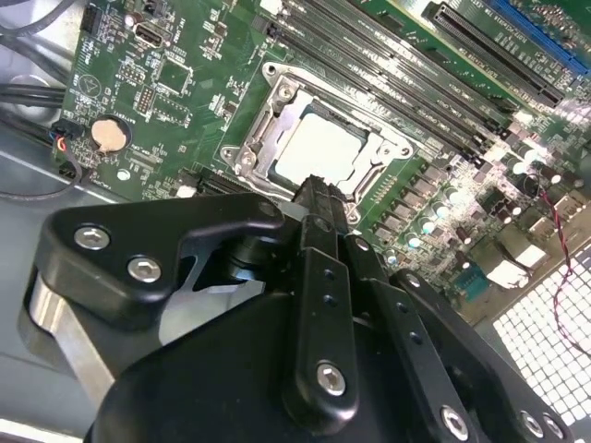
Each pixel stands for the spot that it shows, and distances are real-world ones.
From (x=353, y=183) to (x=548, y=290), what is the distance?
0.460 ft

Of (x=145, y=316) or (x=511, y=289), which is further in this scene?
(x=511, y=289)

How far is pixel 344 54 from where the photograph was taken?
195 mm

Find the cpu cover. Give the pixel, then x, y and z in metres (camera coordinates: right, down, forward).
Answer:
[260,129], at (-0.019, -0.052, 0.211)

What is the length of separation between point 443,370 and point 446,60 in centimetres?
16.6

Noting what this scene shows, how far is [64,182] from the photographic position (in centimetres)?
22.7

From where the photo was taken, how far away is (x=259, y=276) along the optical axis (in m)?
0.11

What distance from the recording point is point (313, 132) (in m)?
0.21

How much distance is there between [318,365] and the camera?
64 mm

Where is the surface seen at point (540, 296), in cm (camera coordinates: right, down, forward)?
(15.7, 4.9, 23.1)

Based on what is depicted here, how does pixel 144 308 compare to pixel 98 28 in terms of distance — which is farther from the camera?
pixel 98 28

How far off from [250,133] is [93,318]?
164 millimetres

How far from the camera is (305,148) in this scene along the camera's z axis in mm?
216

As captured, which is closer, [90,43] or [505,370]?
[505,370]

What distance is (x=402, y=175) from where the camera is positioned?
234mm

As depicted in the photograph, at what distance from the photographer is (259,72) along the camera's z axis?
0.20m

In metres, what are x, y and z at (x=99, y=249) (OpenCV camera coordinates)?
(-0.037, 0.006, 0.069)

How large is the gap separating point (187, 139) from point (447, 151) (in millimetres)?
159
